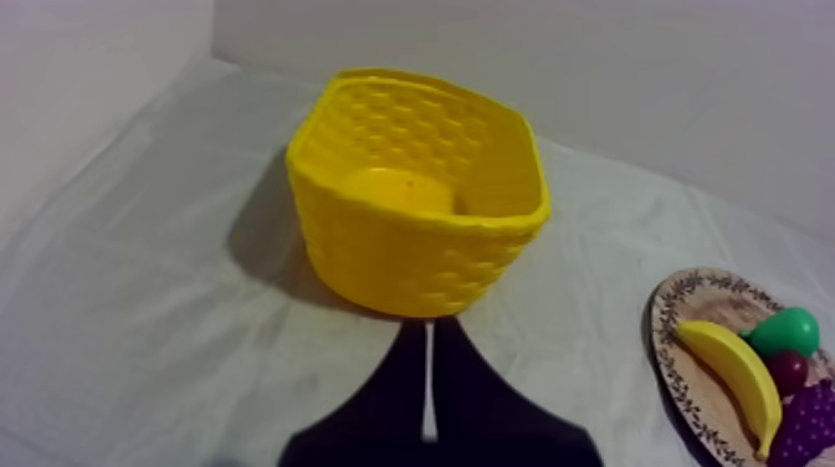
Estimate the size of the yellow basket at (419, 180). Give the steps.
Real size ≈ 17.9 cm
Edge pixels: (288, 150), (529, 240)
Size in pixels = √((529 − 288)² + (240 − 150)²) = 257 px
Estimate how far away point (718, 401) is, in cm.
36.5
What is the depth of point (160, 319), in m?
0.32
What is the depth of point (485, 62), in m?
0.64
